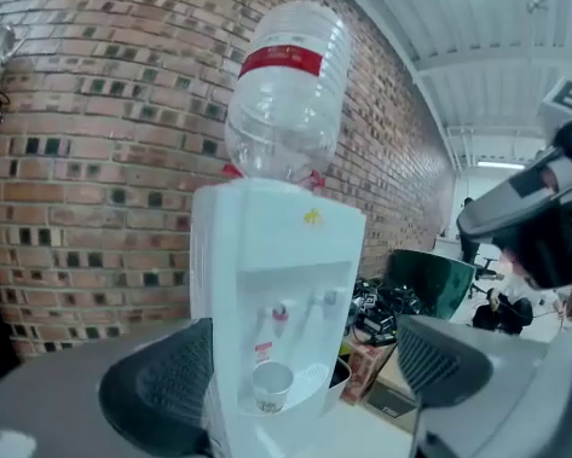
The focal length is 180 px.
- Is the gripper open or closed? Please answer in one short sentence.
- The gripper is open.
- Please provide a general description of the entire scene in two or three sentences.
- A white water dispenser with a large transparent bottle on top stands in front of a brick wall, and a cup rests beneath its taps. Behind it are a tangle of black items, several boxes and a dark green container. The room extends to the right beneath a white ceiling, and the two fingers of a gripper are visible in the foreground.
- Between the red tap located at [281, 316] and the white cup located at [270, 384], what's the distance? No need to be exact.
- Looks like 17 cm.
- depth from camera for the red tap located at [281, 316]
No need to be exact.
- The red tap located at [281, 316] sits about 25 cm away.
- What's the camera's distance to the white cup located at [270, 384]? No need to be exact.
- Around 28 cm.
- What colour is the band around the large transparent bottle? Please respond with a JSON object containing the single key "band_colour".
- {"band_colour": "red and white"}
